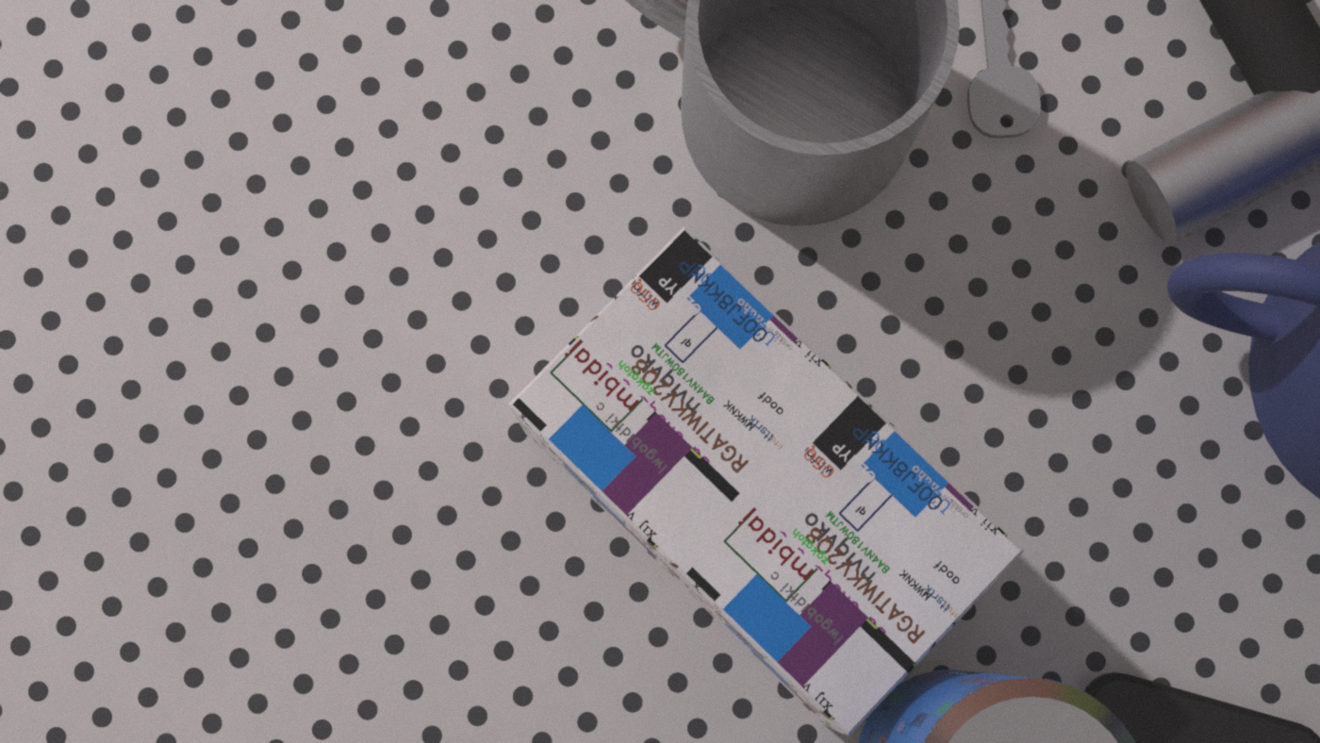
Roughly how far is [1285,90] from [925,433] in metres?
0.14

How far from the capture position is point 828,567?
0.52 metres

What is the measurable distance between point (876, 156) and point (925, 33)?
0.148 feet

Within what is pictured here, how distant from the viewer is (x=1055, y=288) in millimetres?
607

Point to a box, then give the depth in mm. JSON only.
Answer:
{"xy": [764, 483], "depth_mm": 523}

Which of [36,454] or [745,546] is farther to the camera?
[36,454]

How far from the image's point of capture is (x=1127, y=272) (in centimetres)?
60.8

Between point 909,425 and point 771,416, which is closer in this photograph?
point 771,416

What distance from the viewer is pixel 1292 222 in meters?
0.61

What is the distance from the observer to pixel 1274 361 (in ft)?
1.90

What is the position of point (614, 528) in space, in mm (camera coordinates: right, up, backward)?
(-13, -45, -598)

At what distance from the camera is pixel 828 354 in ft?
1.98

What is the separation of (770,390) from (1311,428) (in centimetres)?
15.2

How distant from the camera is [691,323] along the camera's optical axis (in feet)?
1.73

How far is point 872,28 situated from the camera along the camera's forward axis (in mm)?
610

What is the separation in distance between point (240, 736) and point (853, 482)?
0.20m

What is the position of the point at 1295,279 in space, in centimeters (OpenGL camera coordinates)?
(15.9, 2.3, -52.3)
